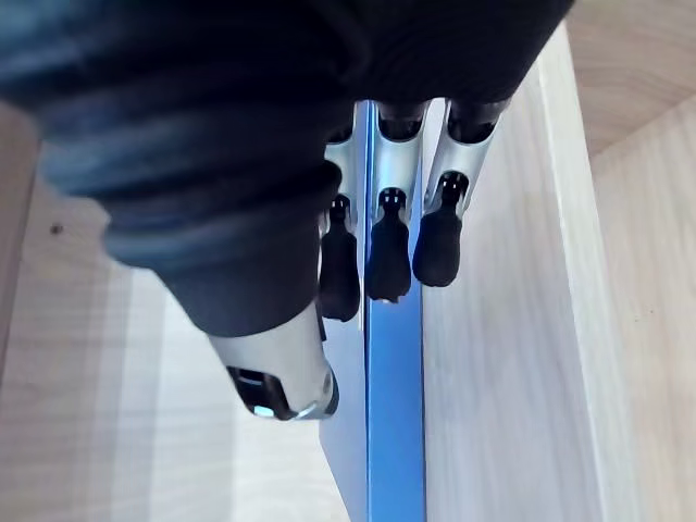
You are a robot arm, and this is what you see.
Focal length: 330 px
From the lens, the blue folder at pixel (394, 435) is about 6.6 inches away.
The side wall at pixel (491, 358) has a depth from the camera of 5.4 inches.
Seen from the camera, point (529, 266) lies at a depth of 5.1 inches.
Of point (175, 340) and point (631, 489), the one farther from the camera is point (175, 340).
For point (412, 409) versus point (149, 73), the deeper object is point (412, 409).
Comparing point (349, 173) and point (244, 430), the smaller distance from the camera belongs to point (349, 173).
